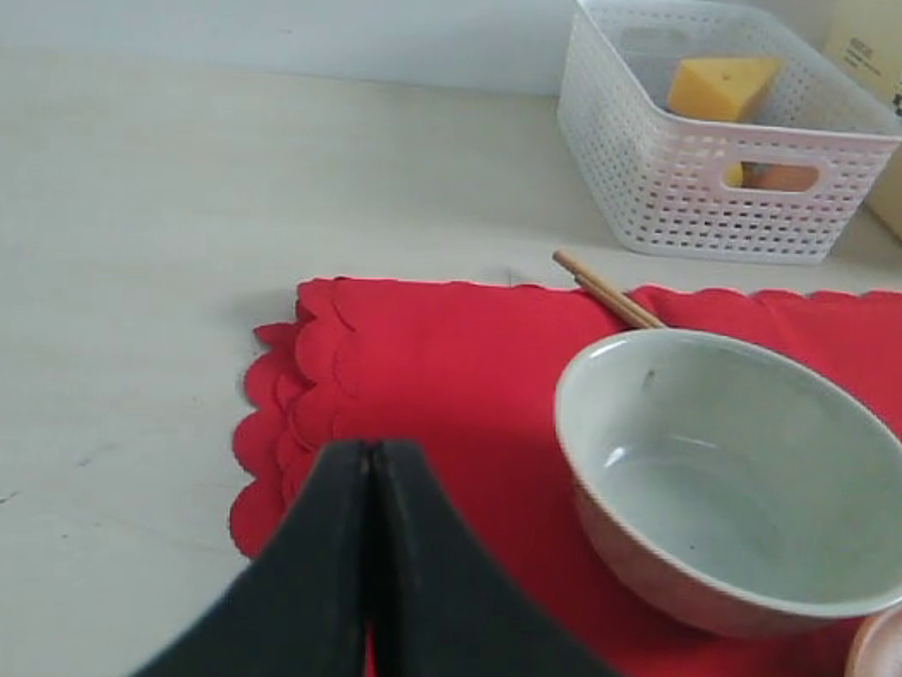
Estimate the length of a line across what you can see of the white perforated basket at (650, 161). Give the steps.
Physical span ~ 22.1 cm
Edges: (559, 117), (895, 146)
Apparent span = sqrt((895 - 559)**2 + (146 - 117)**2) = 337 px
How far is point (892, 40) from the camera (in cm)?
54.4
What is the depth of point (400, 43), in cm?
65.0
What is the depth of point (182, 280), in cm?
43.4
